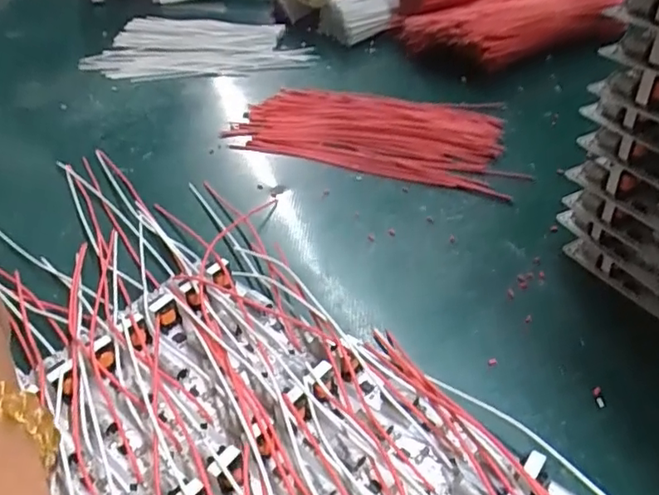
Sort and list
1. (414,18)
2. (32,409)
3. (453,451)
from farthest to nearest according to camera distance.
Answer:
(414,18) > (453,451) > (32,409)

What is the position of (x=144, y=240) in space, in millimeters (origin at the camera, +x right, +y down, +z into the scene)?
(-95, -4, 304)

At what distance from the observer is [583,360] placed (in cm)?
22.4

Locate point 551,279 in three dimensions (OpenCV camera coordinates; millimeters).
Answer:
(97, 14, 259)

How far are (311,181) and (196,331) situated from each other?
0.399 ft

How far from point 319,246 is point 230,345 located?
7.7cm

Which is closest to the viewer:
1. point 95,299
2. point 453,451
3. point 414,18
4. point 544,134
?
point 453,451

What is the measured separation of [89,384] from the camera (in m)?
0.225

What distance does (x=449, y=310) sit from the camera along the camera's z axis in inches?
9.77

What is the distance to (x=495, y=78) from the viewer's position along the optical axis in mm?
385

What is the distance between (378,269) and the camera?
10.79 inches

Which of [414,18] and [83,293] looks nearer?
[83,293]

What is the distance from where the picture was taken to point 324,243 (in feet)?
0.962

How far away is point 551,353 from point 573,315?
0.025 meters

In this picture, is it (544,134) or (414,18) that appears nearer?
(544,134)

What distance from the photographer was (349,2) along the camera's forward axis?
42.5 centimetres

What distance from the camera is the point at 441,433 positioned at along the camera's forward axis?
20.2 centimetres

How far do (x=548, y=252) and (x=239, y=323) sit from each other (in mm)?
142

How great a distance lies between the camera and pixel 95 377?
226 mm

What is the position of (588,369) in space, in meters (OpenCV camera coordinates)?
(0.097, 0.045, 0.221)

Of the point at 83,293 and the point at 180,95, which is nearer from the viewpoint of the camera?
the point at 83,293

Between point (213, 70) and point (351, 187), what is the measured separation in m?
0.192

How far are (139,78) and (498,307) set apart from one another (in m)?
0.332
